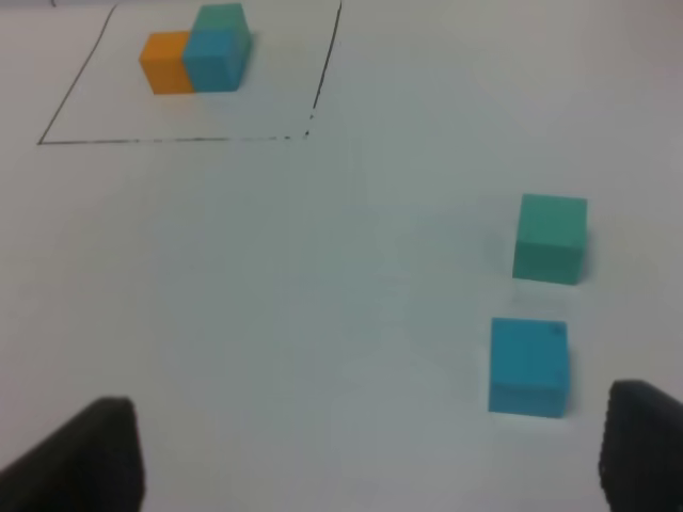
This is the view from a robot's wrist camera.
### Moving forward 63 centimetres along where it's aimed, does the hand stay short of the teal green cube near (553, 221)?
no

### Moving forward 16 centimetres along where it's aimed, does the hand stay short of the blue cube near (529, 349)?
yes

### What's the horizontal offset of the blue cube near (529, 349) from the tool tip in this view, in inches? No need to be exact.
right 4 inches

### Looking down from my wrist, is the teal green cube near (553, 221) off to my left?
no

